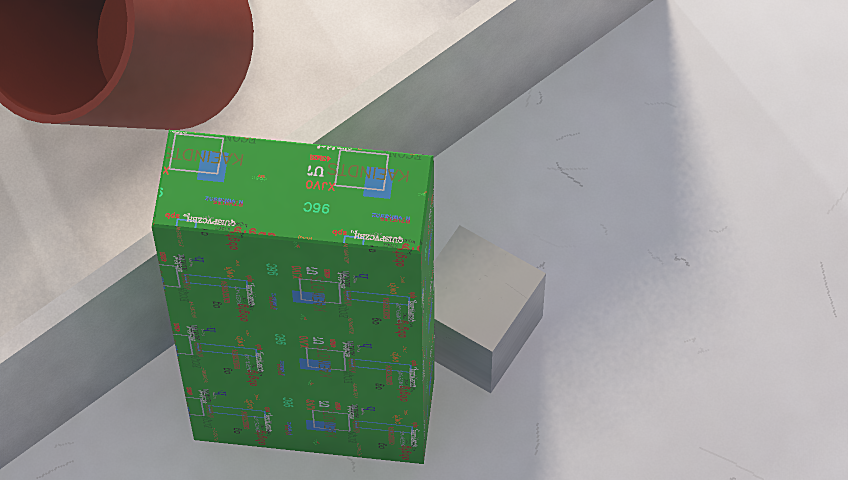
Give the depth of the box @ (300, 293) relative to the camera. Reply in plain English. Looks like 35.8 inches.
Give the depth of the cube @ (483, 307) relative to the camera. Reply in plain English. Looks like 39.9 inches.
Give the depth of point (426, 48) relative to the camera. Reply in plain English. Looks like 40.1 inches.
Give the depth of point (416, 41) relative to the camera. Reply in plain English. Looks like 43.4 inches.
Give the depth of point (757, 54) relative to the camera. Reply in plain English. Looks like 43.4 inches.
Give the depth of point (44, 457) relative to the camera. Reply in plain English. Looks like 40.5 inches.
